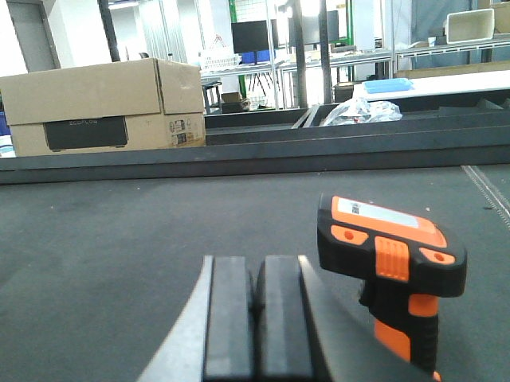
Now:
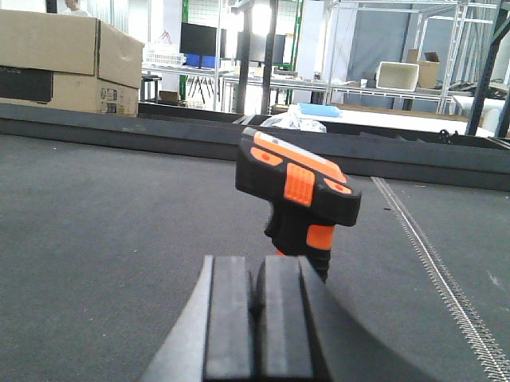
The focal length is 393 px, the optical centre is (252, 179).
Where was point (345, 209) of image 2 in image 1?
[450, 281]
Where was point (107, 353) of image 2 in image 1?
out of view
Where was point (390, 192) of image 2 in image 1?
[488, 185]
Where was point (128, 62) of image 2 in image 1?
[189, 90]
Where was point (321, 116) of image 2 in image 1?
[391, 92]
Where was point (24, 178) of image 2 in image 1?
[117, 228]
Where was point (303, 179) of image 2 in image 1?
[395, 254]
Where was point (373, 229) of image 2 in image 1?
[476, 239]
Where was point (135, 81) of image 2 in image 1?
[199, 105]
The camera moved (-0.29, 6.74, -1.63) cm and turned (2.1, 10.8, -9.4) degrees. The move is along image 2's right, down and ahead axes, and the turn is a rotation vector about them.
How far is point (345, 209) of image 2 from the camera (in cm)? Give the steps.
In image 1: (450, 281)
Lens distortion: small
Without the rotation = (450, 281) rotated by (-2.1, -10.8, 9.4) degrees = (347, 312)
Parallax in y = 312 - 209 = 103 px
Pixels from centre = 312 - 179 = 133 px
Depth = (focal length · move down - pixels from centre · move ahead) / parallax = (393 · 6.74 - 133 · (-1.63)) / 103 = (2648.82 - (-216.79)) / 103 = 2865.61 / 103 = 27.8 cm
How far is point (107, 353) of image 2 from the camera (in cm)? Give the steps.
In image 1: out of view, so can't triangulate
Depth ≈ 32.7 cm
